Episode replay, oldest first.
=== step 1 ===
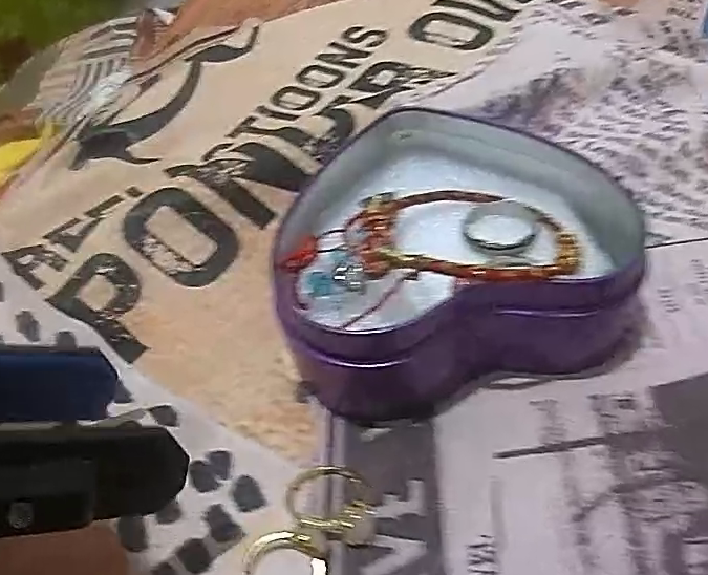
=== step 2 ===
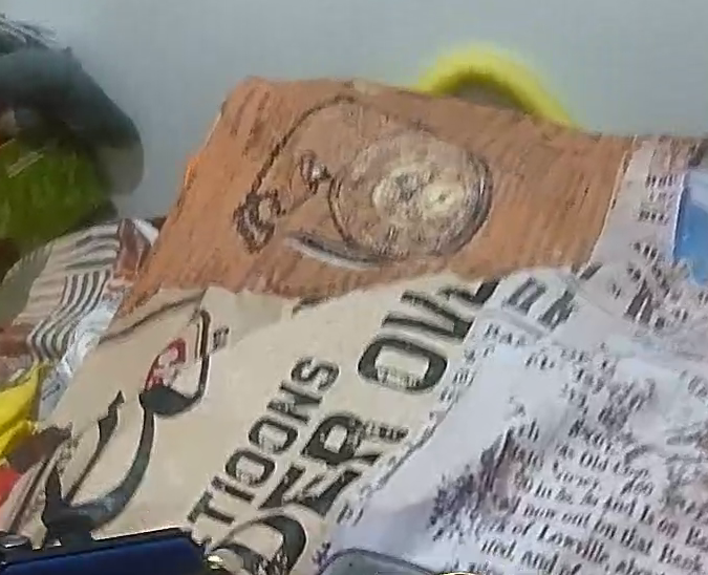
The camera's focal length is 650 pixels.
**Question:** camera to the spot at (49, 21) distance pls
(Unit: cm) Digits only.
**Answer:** 156.2

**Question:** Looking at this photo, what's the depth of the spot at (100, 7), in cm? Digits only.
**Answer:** 150.1

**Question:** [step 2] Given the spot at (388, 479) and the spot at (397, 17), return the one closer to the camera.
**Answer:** spot at (388, 479)

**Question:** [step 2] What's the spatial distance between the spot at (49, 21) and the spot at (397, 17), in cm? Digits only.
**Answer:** 98.1

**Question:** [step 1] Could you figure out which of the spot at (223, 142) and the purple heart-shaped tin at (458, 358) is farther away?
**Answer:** spot at (223, 142)

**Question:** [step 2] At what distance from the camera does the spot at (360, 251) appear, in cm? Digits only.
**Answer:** 50.2

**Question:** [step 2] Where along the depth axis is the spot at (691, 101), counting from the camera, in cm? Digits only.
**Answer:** 114.8

